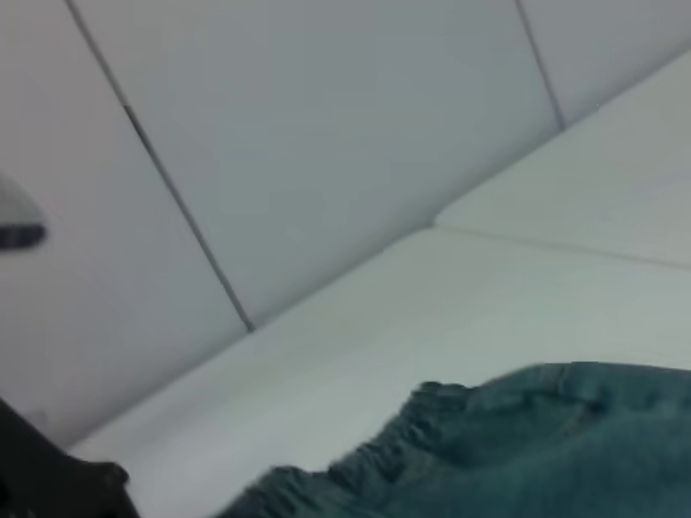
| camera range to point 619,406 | 54.1 centimeters |
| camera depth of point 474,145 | 102.5 centimeters |
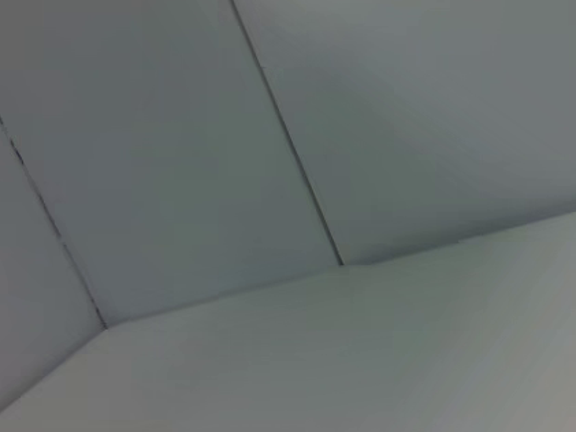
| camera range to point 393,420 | 59.9 centimeters |
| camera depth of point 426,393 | 61.8 centimeters |
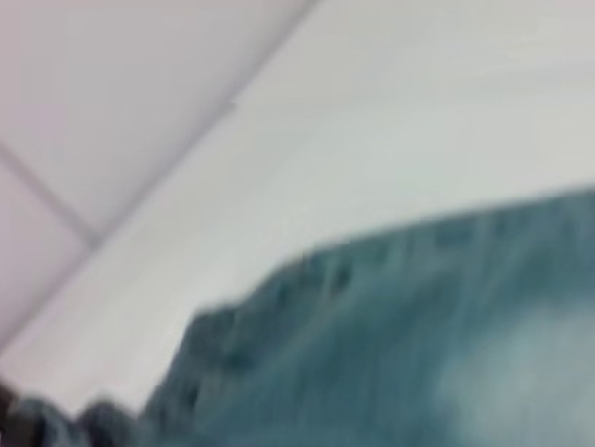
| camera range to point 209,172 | 88.6 centimeters |
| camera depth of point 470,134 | 59.9 centimeters |
